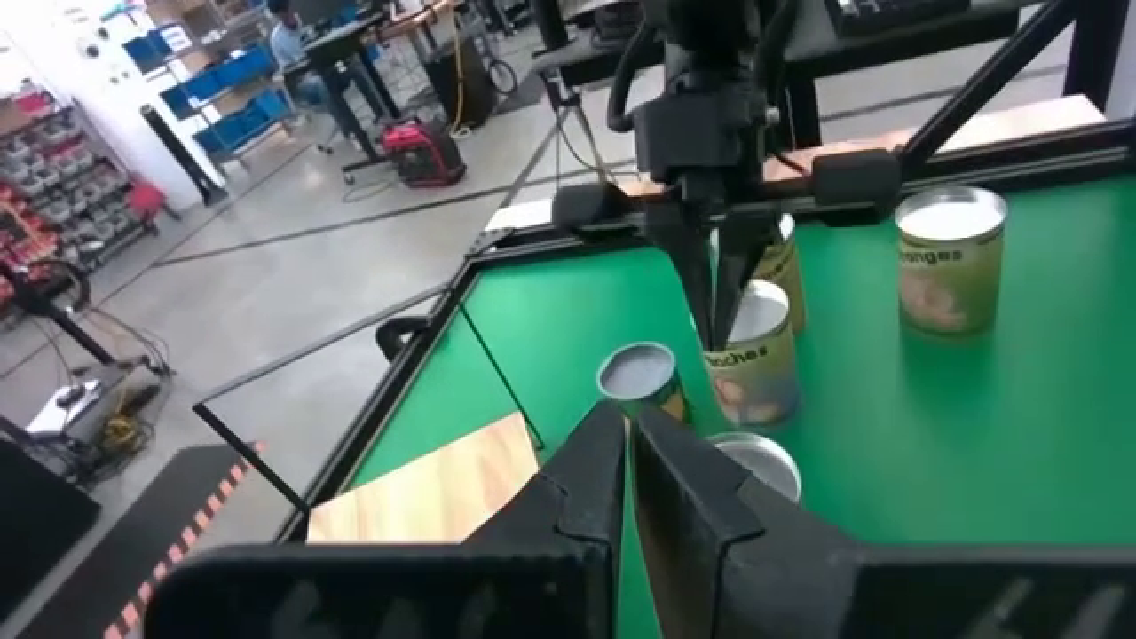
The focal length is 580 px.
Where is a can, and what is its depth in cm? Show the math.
Pixel: (948, 219)
Opposite edges: (951, 187), (951, 332)
Size in the image = 332 - 187 = 145 px
Physical size ≈ 10.8 cm
Depth = focal length × physical size / size in the image = 580 × 10.8 / 145 = 43.2 cm
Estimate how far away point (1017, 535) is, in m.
0.322
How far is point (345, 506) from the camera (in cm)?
47.3
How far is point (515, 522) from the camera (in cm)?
6.2
